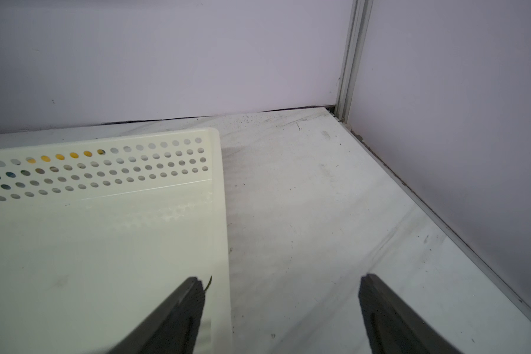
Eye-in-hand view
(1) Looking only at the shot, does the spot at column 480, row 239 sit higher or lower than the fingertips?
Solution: higher
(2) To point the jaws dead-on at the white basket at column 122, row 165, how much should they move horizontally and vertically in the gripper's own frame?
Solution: left: 8.6in, then down: 1.0in
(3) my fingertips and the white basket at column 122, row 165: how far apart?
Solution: approximately 11.2in
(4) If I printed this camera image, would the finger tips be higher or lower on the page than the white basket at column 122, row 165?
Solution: lower
